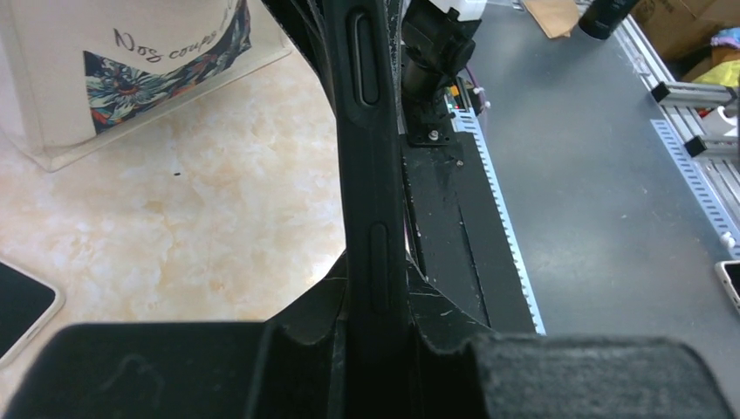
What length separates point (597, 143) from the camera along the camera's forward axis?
594mm

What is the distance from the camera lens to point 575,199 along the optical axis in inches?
20.73

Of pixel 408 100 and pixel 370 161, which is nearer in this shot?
pixel 370 161

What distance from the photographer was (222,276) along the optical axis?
38.1cm

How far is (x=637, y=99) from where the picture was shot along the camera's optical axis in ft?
2.213

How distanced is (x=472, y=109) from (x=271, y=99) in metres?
0.294

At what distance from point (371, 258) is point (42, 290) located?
0.393 m

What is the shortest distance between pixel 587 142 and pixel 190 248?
0.581 meters

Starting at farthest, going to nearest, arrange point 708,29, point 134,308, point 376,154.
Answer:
point 708,29 > point 134,308 > point 376,154

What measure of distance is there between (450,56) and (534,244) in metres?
0.255

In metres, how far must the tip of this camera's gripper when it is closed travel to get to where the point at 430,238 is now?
0.309

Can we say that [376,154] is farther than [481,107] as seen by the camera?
No

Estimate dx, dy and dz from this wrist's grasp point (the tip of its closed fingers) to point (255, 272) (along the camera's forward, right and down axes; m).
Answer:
(0.240, -0.125, 0.046)

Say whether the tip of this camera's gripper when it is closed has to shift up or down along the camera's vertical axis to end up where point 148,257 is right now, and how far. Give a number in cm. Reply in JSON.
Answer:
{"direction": "down", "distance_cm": 2.9}

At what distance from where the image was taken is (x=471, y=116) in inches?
22.21

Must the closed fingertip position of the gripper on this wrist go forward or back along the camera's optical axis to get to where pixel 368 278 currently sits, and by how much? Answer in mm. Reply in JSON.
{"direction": "back", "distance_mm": 73}

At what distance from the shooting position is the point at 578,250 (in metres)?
0.486

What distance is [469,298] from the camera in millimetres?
424

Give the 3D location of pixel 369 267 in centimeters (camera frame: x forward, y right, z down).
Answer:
(7.6, -0.1, 1.2)

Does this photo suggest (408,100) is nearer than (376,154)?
No

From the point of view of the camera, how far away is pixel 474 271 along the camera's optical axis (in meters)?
0.441

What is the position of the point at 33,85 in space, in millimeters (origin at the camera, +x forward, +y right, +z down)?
(319, -293, -106)

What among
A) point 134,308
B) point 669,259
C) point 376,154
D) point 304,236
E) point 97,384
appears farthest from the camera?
point 669,259

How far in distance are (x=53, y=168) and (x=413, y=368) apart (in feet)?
1.567

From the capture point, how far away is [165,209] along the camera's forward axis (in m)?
0.400

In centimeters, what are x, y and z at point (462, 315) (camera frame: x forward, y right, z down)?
(8.5, 2.0, 2.4)
